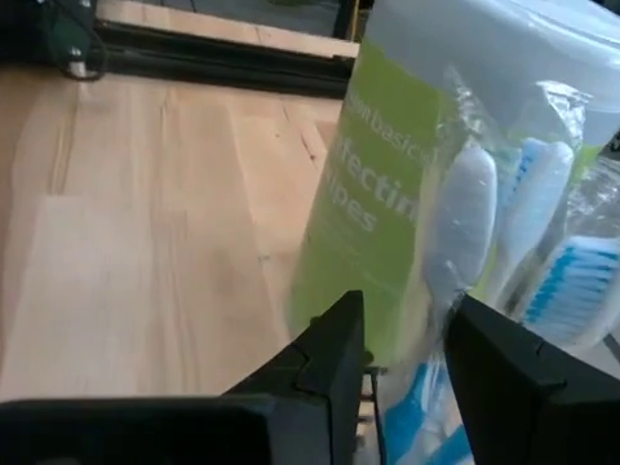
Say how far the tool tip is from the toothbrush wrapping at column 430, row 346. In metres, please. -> Around 0.012 m to the toothbrush wrapping at column 430, row 346.
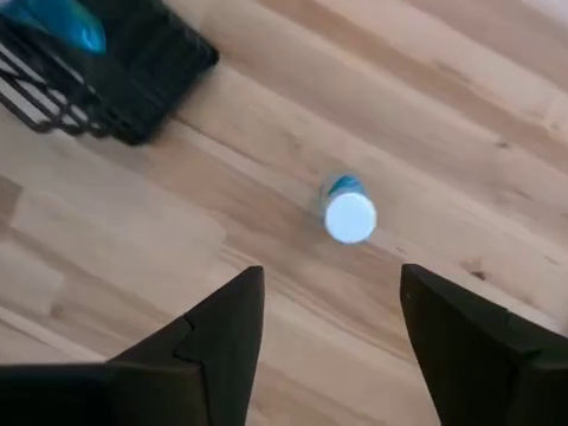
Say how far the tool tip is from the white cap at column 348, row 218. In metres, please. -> Around 0.062 m to the white cap at column 348, row 218.
